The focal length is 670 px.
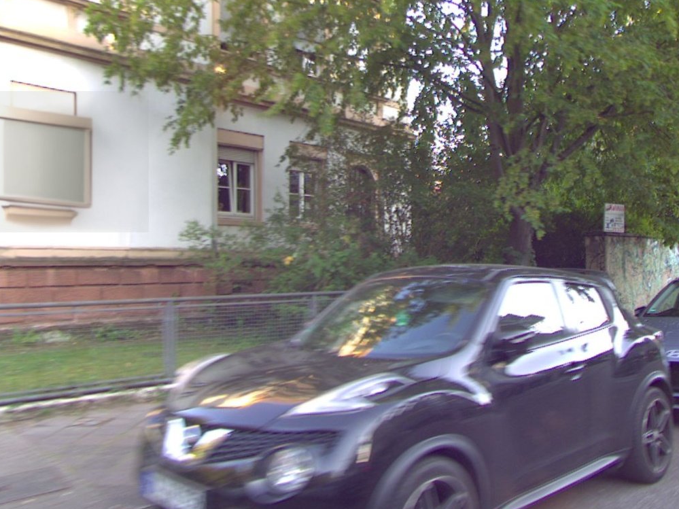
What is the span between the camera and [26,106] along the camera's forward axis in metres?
11.1

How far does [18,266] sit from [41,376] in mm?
3349

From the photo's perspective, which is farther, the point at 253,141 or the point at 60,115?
the point at 253,141

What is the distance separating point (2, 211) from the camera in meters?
10.7

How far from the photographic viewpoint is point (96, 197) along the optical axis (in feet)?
39.6

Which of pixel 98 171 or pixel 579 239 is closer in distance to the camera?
pixel 98 171

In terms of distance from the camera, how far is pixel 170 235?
12856mm

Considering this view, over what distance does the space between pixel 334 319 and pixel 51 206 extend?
8.46m

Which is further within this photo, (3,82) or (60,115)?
(60,115)

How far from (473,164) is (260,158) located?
197 inches

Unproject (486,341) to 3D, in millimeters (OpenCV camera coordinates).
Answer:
(1244, 710, 5703)

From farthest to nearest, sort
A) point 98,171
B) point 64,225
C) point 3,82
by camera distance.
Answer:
point 98,171 → point 64,225 → point 3,82

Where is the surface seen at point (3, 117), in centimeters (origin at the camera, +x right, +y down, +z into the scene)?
(-529, -207, 1068)

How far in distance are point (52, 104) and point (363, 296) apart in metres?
8.78

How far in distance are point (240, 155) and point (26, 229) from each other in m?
5.35

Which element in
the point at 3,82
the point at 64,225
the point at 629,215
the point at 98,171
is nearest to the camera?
the point at 3,82

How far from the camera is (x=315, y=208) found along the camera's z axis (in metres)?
13.3

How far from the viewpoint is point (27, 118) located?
11.1m

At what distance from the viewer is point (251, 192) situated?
1545cm

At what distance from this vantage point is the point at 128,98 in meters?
12.3

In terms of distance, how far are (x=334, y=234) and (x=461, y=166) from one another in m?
3.67

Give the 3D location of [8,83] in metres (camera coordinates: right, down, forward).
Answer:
(-5.26, -2.62, 10.76)

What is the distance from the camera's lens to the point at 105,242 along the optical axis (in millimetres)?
11972
